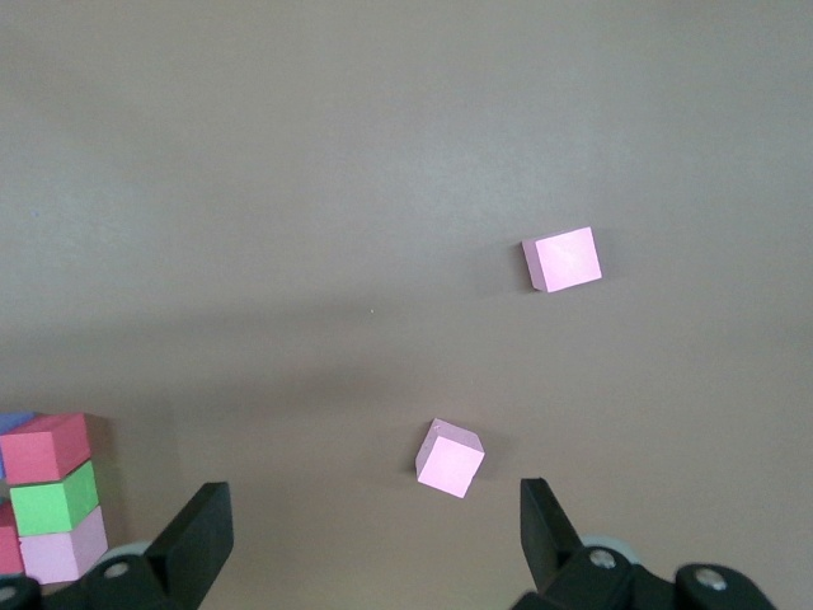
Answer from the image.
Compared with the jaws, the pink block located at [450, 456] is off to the right.
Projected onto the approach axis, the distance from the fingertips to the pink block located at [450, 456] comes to 38.9 cm.
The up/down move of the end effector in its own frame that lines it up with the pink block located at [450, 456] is 16.0 cm down.
